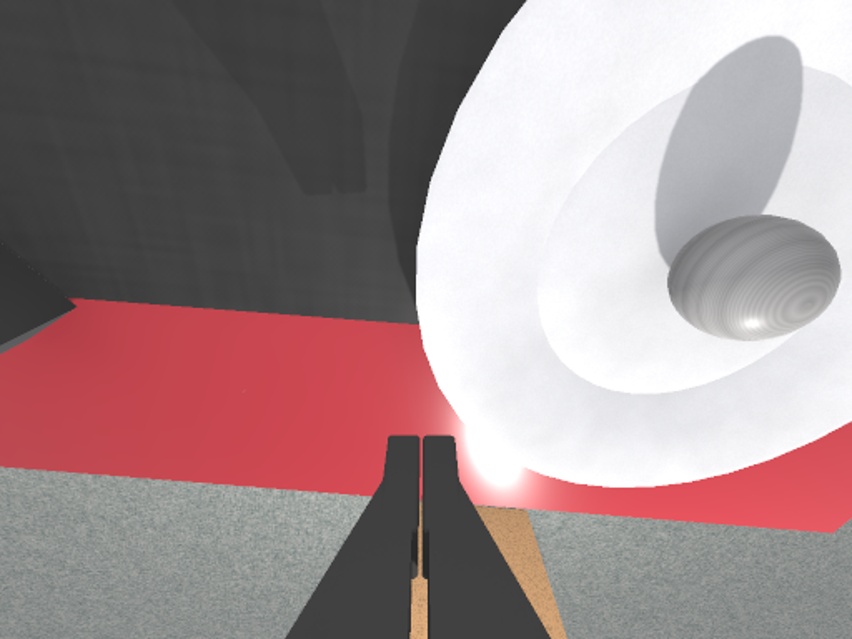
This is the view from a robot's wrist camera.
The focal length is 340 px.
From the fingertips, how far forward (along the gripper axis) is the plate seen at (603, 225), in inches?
~2 inches

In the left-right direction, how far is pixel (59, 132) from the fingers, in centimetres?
left by 11 centimetres

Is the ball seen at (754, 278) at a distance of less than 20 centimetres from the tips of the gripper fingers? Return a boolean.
true

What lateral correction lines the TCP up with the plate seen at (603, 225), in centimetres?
right by 6 centimetres

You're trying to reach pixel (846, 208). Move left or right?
right

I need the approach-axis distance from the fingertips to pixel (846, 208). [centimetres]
~6 centimetres

